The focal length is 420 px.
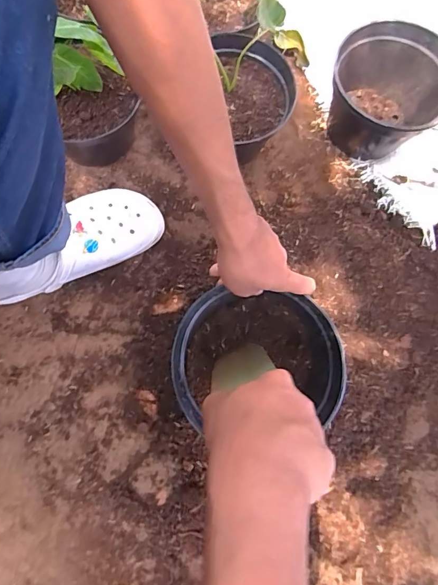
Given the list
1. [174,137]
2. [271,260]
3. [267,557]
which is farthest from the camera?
[271,260]

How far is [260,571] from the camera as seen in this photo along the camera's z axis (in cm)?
20.8

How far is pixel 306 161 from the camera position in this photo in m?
0.668

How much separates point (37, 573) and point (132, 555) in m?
0.114

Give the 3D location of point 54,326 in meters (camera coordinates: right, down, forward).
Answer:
(-0.233, 0.043, 0.601)

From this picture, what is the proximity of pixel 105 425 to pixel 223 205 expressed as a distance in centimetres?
39.1

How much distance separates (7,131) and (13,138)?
0.57 inches

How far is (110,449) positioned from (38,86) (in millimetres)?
469

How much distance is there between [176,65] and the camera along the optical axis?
23.3 centimetres

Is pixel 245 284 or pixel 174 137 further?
pixel 245 284

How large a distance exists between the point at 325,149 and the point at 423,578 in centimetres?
60.2

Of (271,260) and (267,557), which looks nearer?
(267,557)

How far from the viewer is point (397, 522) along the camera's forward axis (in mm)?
592

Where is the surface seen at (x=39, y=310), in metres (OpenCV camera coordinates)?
(-0.257, 0.021, 0.605)

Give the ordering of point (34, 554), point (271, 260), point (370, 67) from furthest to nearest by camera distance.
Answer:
point (370, 67), point (34, 554), point (271, 260)

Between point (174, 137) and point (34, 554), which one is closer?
point (174, 137)

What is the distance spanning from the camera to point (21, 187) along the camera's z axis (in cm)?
31.3

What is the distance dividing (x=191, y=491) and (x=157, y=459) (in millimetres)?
60

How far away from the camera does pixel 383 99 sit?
663 mm

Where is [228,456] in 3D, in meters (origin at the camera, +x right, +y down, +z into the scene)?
(0.005, 0.087, 0.247)

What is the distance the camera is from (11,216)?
34.8cm

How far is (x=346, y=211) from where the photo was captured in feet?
2.074

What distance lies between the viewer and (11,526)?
56.0 cm
